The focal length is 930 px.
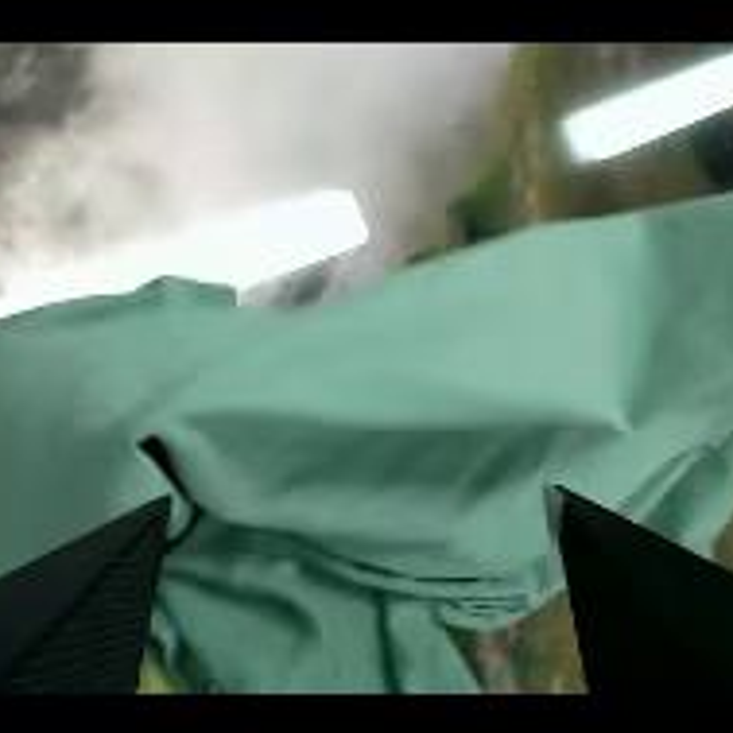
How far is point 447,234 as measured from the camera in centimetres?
53.6

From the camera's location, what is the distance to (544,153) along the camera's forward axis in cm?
58.5

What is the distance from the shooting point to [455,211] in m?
0.544

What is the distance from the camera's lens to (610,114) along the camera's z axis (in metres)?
0.619

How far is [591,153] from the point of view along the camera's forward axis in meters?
0.605

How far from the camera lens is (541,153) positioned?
58.4 centimetres

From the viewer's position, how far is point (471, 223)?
546mm
